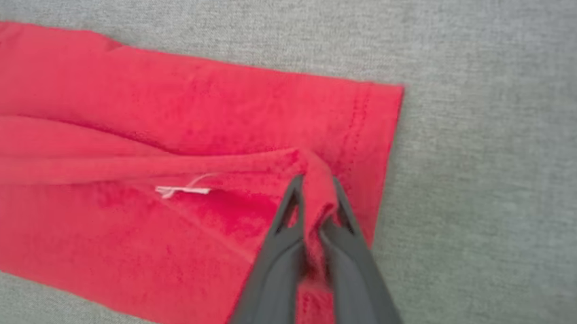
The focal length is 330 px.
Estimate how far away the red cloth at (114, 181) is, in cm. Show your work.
Physical span: about 13.4 cm
Edges: (93, 300), (138, 49)
Span in the image = sqrt((138 - 93)^2 + (300 - 49)^2) = 255 px
Depth = focal length * physical span / span in the image = 330 * 13.4 / 255 = 17.3 cm
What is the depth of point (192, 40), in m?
0.163
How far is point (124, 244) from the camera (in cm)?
16.6
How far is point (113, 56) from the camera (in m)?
0.168
